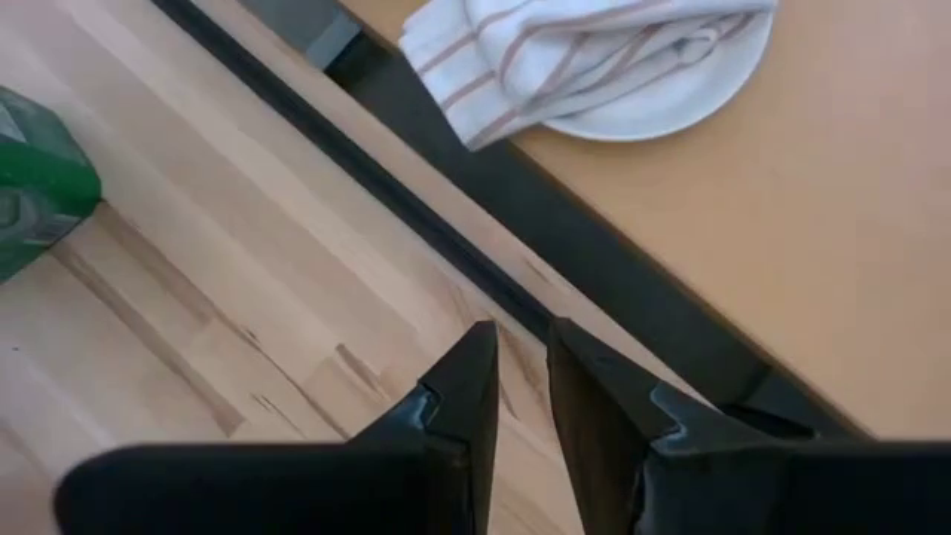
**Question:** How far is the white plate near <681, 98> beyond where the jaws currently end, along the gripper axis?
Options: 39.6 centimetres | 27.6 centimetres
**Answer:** 27.6 centimetres

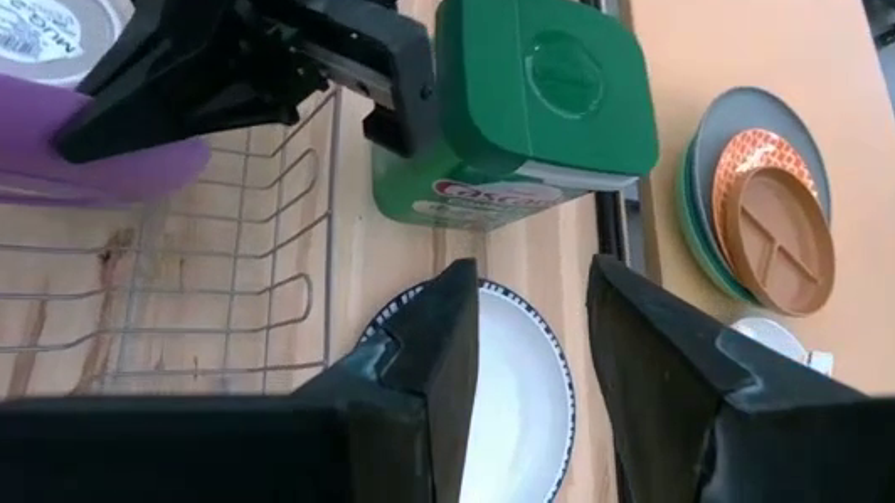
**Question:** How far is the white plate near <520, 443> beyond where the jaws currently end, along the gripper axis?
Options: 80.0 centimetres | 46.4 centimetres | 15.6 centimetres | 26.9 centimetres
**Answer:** 26.9 centimetres

